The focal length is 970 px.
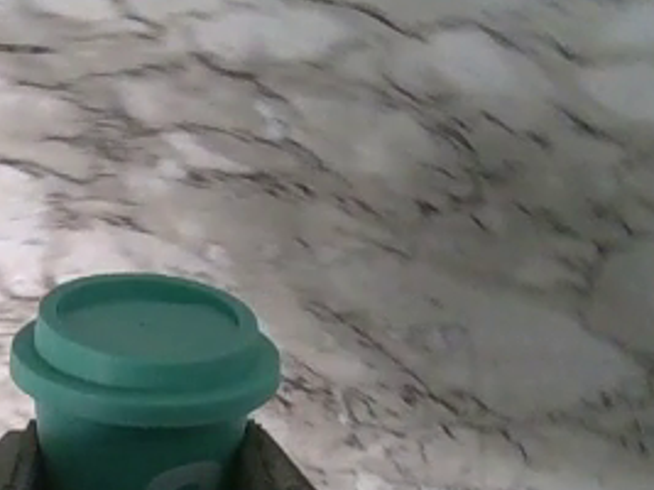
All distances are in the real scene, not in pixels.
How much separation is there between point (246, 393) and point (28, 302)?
12.6cm

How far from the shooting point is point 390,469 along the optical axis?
0.23 meters

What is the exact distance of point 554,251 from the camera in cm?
23.8

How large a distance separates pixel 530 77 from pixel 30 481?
0.17 metres

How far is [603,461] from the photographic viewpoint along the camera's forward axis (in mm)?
236

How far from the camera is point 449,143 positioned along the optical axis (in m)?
0.24

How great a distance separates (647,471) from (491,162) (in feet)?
0.27

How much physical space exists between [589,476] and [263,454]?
5.23 inches

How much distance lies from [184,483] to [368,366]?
12.5cm

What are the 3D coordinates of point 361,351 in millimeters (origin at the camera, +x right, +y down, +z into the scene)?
(8, 26, 234)

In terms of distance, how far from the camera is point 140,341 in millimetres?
121

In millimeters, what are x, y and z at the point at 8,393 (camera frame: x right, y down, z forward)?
(-79, 37, 229)

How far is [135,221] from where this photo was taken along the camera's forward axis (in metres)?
0.23

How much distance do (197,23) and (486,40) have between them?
0.07 metres

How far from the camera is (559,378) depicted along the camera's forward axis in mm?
236

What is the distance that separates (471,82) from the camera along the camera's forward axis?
0.784ft

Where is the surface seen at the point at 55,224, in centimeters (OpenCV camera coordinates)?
(-6.7, -0.5, 23.2)

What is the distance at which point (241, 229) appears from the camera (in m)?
0.23
